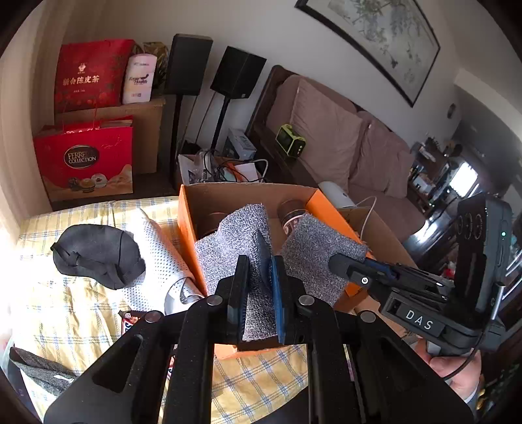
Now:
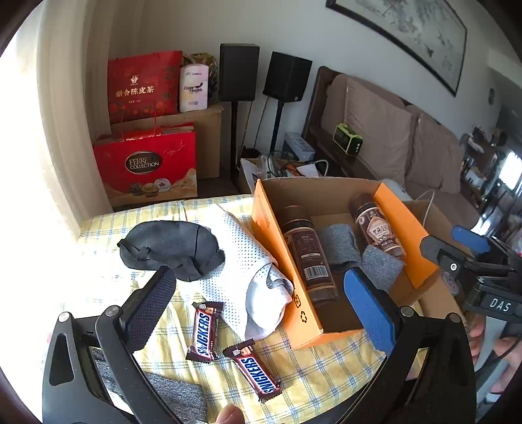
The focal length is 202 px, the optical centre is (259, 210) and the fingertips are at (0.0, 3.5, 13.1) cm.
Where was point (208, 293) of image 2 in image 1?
[133, 301]
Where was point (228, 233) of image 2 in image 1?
[147, 243]
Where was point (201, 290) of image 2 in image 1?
[126, 298]
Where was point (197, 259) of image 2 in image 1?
[121, 267]
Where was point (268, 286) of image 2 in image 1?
[182, 301]
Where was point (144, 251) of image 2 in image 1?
[74, 257]
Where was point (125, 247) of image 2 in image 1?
[57, 252]
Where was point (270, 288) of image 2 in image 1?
[184, 304]
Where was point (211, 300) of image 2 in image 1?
[135, 309]
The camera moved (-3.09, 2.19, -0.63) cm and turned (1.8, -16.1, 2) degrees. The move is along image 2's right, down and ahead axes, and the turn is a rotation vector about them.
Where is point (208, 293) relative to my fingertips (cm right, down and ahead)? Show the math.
Match in image 1: (133, 301)
Lens distortion: too large to triangulate
Depth ≈ 24.4 cm
Right of the camera ≈ -6.6 cm
Down from the camera ≈ 10.9 cm
From the fingertips = (right, down, depth) - fingertips = (-6.6, 10.9, 24.4) - (0.0, 3.5, 13.1) = (-6.6, 7.4, 11.3) cm
Would the fingertips close on that exact spot? no
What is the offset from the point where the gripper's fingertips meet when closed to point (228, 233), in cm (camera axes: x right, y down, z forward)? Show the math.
Match in image 1: (147, 243)
Lens distortion: too large to triangulate
Depth ≈ 24.8 cm
Right of the camera = (x - centre x) × depth / focal length = (228 - 259) × 24.8 / 202 = -3.8 cm
Down from the camera = (y - centre y) × depth / focal length = (233 - 210) × 24.8 / 202 = 2.8 cm
From the fingertips = (right, down, depth) - fingertips = (-3.8, 2.8, 24.8) - (0.0, 3.5, 13.1) = (-3.8, -0.7, 11.7) cm
Would the fingertips close on that exact spot? no
